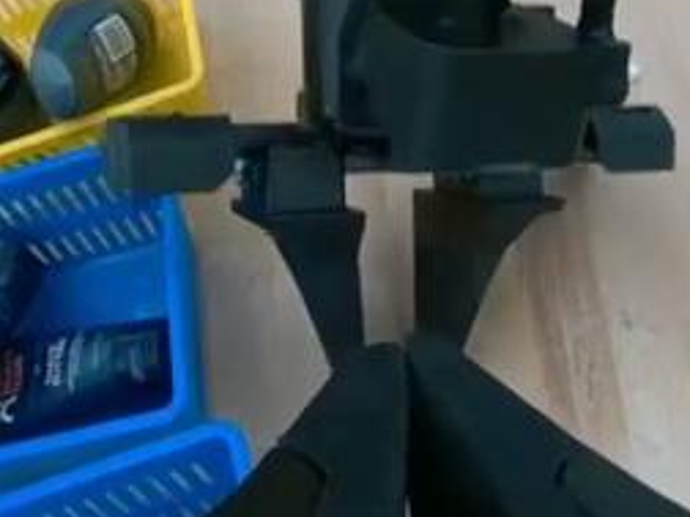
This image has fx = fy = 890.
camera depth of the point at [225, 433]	25.6 centimeters
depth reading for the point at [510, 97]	21.5 centimeters
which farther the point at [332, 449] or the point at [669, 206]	the point at [669, 206]
